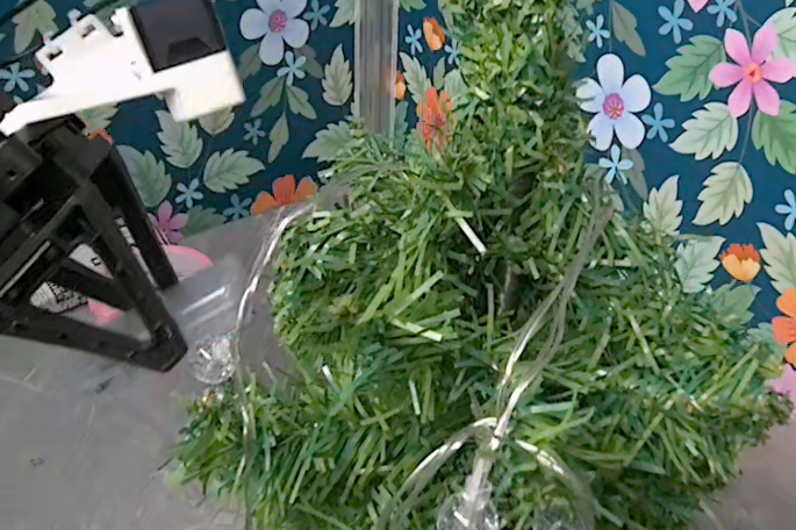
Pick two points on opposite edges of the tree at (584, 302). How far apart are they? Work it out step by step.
Actual size ≈ 15.8 cm
Endpoints: (279, 252), (755, 331)
Size in pixels = √((755 − 279)² + (331 − 252)²) = 483 px
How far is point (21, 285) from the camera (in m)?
0.300
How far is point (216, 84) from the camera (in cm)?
30.7
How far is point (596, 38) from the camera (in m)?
0.764
